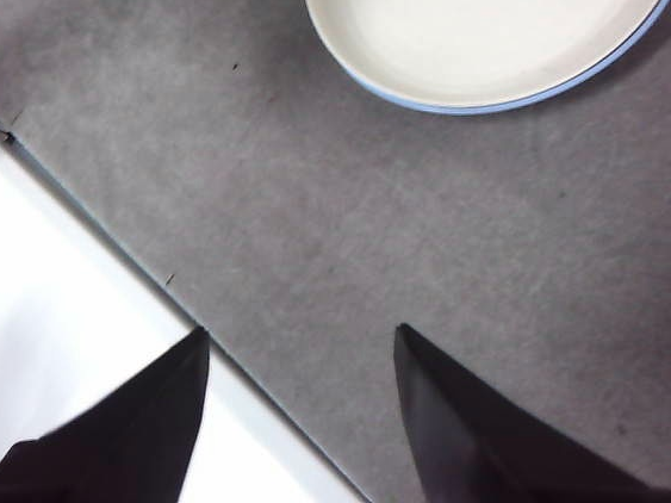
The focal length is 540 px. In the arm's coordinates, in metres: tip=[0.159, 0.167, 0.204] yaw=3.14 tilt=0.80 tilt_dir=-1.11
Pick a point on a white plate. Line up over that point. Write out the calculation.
White plate: at (449, 20)
Spot straight below the gripper: (446, 376)
Error right in the picture ~ 0.022 m
Error up in the picture ~ 0.203 m
Picture right, in the arm's axes = (cos(yaw), sin(yaw)) = (cos(3.14), sin(3.14)) = (-1.000, 0.002)
Picture up, in the arm's axes = (-sin(yaw), cos(yaw)) = (-0.002, -1.000)
Move = error right * picture right + error up * picture up = 0.022 * (-1.000, 0.002) + 0.203 * (-0.002, -1.000) = (-0.022, -0.203) m
New position = tip + move = (0.159, 0.167) + (-0.022, -0.203) = (0.137, -0.036) m
Length of the move = sqrt((-0.022)**2 + (-0.203)**2) = 0.204 m
Lined up to begin with (within 0.02 m)? 0.204 >= 0.02, so no
